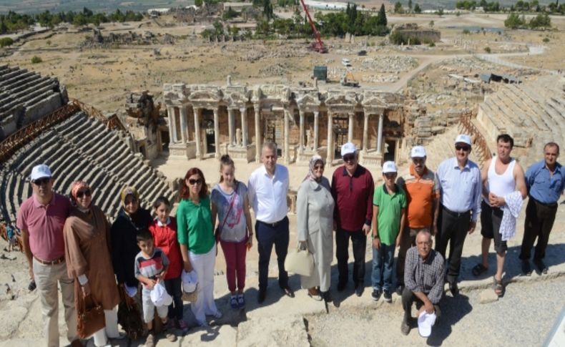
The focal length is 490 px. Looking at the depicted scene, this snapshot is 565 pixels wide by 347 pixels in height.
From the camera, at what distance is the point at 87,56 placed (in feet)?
252

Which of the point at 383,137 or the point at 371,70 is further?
the point at 371,70

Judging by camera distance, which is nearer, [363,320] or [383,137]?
[363,320]

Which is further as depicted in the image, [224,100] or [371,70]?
[371,70]

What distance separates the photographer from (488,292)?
8578 millimetres

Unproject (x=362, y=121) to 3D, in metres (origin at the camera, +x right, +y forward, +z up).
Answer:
(4.97, 30.00, 3.18)

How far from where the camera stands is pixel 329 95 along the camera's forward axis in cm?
2895

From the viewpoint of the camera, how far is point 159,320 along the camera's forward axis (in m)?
7.63

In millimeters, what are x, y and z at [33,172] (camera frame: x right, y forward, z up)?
(-3460, 6766, 20)

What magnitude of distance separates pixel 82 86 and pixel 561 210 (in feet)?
171

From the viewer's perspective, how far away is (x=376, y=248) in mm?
8133

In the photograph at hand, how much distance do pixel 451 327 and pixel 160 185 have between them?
1932 cm

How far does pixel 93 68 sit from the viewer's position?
6544 cm

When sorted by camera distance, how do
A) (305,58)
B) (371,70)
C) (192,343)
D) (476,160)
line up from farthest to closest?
(305,58) > (371,70) > (476,160) > (192,343)

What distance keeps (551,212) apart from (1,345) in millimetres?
9436

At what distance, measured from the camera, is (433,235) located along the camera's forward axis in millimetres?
8109

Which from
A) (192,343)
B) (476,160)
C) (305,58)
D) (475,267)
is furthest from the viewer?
(305,58)

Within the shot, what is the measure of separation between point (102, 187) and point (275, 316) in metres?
15.9

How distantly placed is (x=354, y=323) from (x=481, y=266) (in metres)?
2.84

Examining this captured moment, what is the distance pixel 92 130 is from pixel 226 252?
19653 millimetres

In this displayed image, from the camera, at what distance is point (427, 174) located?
7879 millimetres

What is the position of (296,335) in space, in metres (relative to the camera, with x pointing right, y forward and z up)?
(0.22, 7.65, -2.56)

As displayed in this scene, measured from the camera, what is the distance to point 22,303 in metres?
8.95
